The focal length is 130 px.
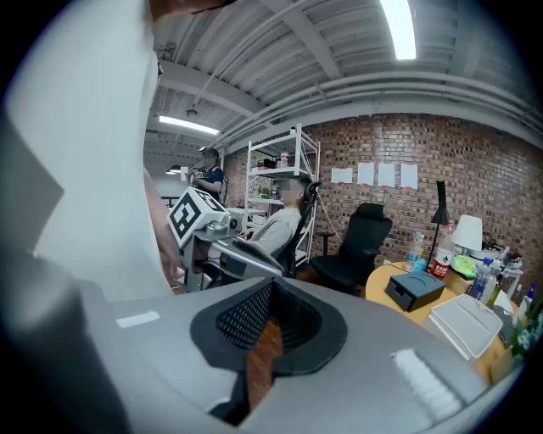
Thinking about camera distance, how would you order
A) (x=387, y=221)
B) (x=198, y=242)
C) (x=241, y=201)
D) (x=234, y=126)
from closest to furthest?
(x=198, y=242) < (x=387, y=221) < (x=234, y=126) < (x=241, y=201)

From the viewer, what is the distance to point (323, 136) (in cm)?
159.5

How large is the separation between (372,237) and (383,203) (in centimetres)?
49.7

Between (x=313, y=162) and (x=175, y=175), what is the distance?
507.1 cm

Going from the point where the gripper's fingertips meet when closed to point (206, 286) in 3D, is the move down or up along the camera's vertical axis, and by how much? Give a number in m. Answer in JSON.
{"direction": "down", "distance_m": 0.055}

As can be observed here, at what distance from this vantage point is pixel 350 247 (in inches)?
47.79

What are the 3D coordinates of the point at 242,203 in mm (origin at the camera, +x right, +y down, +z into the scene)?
(-716, -311, 3008)

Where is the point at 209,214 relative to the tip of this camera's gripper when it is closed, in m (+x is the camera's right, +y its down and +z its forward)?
(-0.084, -0.056, 0.067)

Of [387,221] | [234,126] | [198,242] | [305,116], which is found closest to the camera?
[198,242]

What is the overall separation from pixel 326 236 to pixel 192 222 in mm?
1295

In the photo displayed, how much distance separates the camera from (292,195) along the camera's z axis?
2.884 ft

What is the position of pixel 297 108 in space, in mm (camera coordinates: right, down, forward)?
(390, -1686, 1612)

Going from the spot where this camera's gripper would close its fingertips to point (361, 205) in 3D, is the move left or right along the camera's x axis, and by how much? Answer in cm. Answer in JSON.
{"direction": "right", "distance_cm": 96.7}

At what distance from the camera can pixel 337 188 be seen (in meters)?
1.568

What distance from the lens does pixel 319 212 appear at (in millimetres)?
1776

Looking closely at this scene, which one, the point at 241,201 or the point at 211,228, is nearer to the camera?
the point at 211,228

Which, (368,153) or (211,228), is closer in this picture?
(211,228)

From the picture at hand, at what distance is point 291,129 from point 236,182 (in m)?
2.149

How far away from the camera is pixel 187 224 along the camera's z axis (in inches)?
6.68

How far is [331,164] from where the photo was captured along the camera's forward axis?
5.194 ft

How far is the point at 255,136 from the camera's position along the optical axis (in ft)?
8.273

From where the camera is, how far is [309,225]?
5.667 ft

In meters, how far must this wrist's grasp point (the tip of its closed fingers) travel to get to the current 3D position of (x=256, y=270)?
0.051

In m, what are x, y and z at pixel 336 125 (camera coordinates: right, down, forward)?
(0.891, -1.265, 1.449)

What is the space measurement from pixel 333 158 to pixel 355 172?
35.4 cm

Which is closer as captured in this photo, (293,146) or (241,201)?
(293,146)

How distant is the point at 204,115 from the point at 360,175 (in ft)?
10.260
